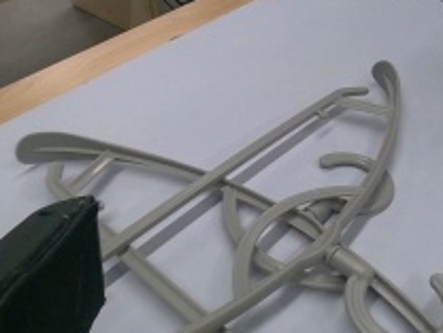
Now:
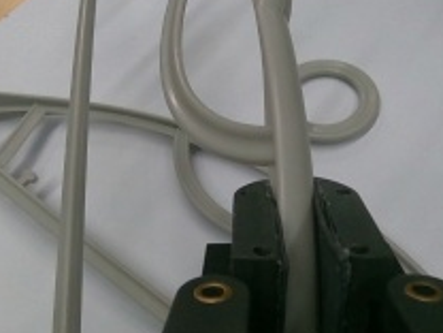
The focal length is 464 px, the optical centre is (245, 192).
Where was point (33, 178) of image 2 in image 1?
[98, 206]
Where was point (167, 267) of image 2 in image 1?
[208, 292]
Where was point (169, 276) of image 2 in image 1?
[209, 299]
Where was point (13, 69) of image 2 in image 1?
[87, 122]
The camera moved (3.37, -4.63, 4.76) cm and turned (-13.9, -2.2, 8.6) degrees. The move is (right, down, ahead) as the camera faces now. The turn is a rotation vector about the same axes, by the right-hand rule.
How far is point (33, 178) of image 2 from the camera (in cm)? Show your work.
Same point in image 1: (98, 206)
Lens distortion: small
Without the rotation = (98, 206) rotated by (13.9, 2.2, -8.6) degrees = (110, 114)
Parallax in x = 110 - 33 = 77 px
Pixels from centre = 110 - 245 = -135 px
Depth = (focal length * move right - pixels from centre * move ahead) / parallax = (464 * 3.37 - (-135) * 4.76) / 77 = (1563.68 - (-642.6)) / 77 = 2206.28 / 77 = 28.7 cm
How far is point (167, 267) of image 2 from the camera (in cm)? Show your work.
Same point in image 1: (208, 292)
Lens distortion: small
Without the rotation = (208, 292) rotated by (13.9, 2.2, -8.6) degrees = (233, 181)
Parallax in y = 181 - 267 = -86 px
Pixels from centre = 181 - 192 = -11 px
Depth = (focal length * move down - pixels from centre * move ahead) / parallax = (464 * (-4.63) - (-11) * 4.76) / (-86) = (-2148.32 - (-52.36)) / (-86) = -2095.96 / (-86) = 24.4 cm
